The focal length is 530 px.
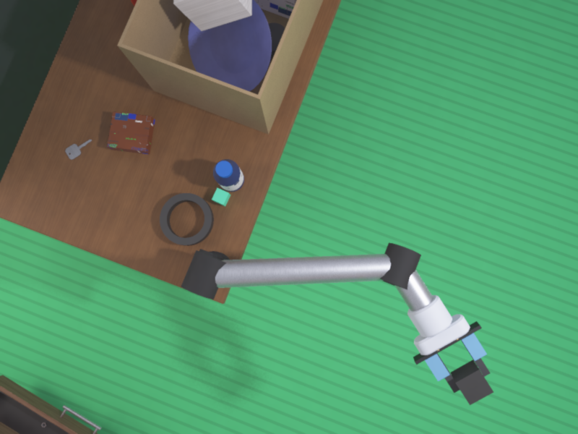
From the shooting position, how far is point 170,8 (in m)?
1.022

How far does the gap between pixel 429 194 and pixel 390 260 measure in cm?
97.7

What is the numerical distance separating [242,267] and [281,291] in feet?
3.053

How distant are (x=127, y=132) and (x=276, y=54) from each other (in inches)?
14.73

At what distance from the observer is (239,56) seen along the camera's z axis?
106.0cm

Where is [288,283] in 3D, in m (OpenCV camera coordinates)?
(-0.001, 0.101, 0.803)

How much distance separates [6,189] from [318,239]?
93.9 centimetres

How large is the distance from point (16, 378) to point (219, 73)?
4.122 feet

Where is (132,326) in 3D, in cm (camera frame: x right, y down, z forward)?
(-50.7, 35.5, 170.7)

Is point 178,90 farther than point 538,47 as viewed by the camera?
No

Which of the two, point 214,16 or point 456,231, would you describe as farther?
point 456,231

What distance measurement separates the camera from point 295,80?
110.2 cm

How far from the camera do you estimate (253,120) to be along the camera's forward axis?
1.026 metres

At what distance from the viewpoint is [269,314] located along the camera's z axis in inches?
66.90

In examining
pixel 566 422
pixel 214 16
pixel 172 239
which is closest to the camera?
pixel 214 16

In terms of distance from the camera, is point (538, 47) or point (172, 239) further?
point (538, 47)

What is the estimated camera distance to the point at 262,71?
1028 mm

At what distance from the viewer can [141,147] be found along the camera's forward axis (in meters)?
1.065

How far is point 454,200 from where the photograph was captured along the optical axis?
5.654ft

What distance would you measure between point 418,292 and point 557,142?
1.207 meters

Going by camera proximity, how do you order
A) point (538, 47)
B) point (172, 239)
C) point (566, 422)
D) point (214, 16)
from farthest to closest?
point (538, 47) → point (566, 422) → point (172, 239) → point (214, 16)

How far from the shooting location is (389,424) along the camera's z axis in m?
1.652

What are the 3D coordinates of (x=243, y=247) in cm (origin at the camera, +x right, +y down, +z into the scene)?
(-9.3, 6.1, 106.6)
